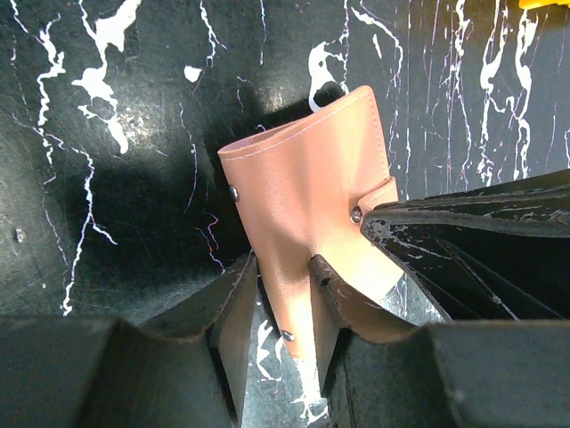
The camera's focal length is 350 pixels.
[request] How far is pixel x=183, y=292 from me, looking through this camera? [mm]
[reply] 139 mm
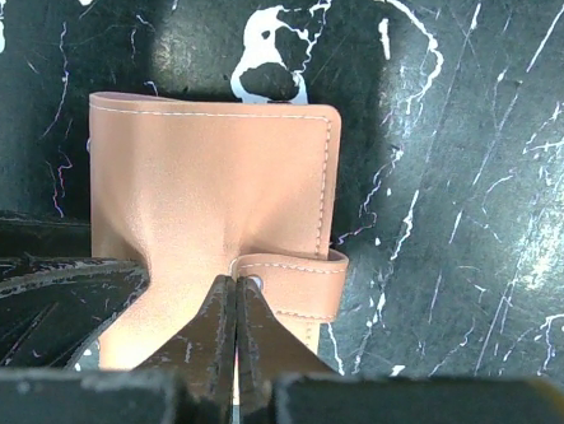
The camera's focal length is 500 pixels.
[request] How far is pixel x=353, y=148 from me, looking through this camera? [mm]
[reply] 158 mm
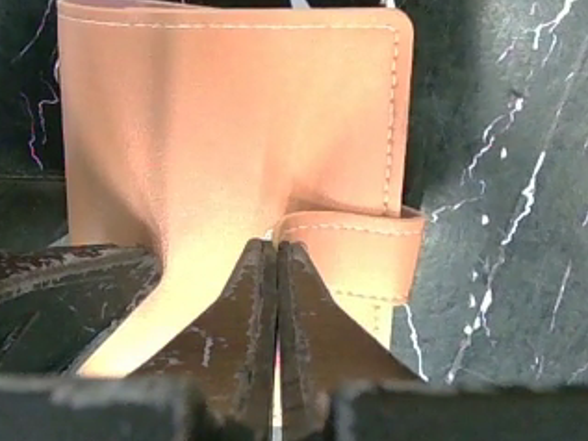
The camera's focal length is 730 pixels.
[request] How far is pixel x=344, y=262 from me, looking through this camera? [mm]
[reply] 162 mm
